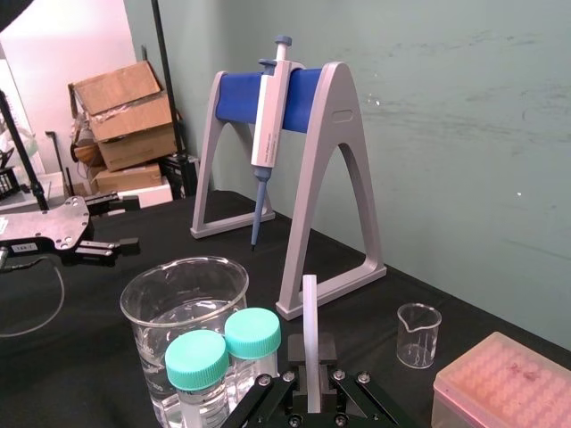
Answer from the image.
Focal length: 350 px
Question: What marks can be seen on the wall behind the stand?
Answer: Faint dark scuffs and smudges

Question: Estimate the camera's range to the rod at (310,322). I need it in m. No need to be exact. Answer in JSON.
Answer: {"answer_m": 0.16}

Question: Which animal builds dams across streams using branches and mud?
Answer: The beaver

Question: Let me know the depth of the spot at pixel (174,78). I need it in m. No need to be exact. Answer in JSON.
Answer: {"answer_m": 1.87}

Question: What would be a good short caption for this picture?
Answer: Robot gripper at a lab bench

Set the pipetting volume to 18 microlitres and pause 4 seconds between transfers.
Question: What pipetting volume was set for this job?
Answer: 18 microlitres

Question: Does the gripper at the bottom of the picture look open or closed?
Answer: Closed, on a pale strip

